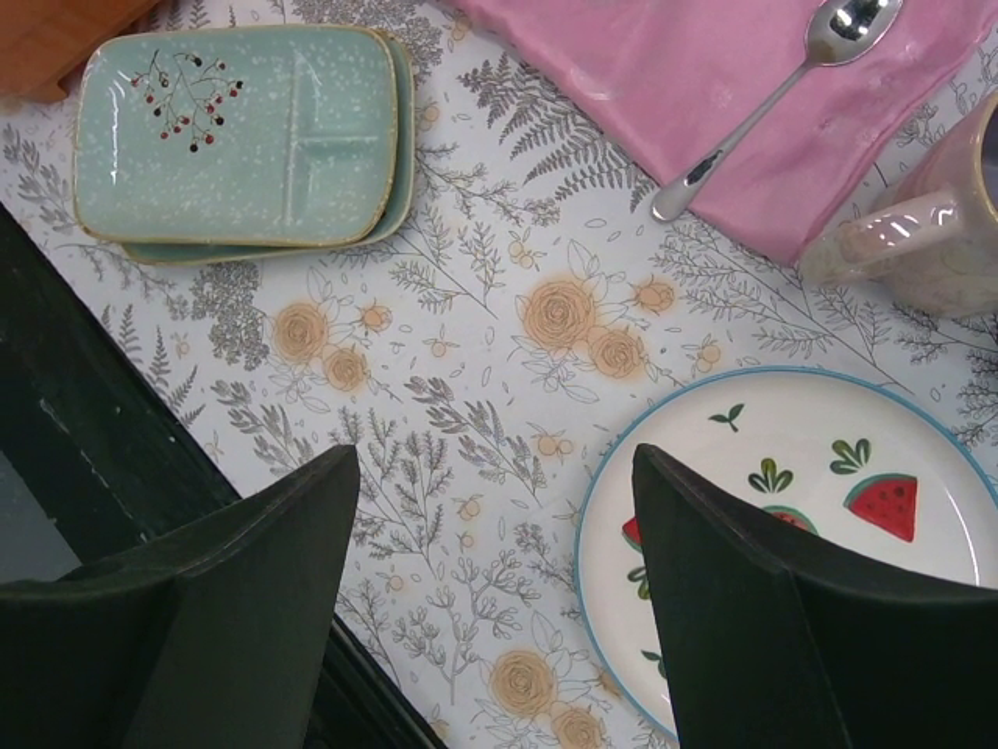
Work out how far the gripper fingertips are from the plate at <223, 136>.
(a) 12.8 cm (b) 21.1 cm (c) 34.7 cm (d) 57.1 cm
c
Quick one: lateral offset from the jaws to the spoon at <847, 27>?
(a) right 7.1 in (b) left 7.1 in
a
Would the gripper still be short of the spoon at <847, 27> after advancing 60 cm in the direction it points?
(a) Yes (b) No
b
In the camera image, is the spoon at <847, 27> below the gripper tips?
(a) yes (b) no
b
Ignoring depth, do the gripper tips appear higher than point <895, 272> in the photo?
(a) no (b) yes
a
